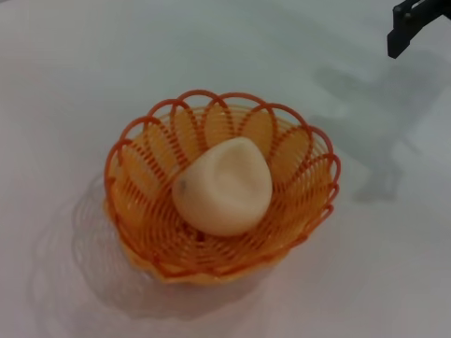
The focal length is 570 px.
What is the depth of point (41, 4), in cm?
53.8
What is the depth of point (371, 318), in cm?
34.3
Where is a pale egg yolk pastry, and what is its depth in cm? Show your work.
Pixel: (222, 187)
Edge pixels: (186, 222), (265, 162)
Apparent size = √((265 − 186)² + (222 − 162)²) = 99 px
Real size ≈ 6.3 cm
Depth = focal length × real size ÷ apparent size = 570 × 6.3 ÷ 99 = 36.3 cm
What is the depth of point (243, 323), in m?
0.315
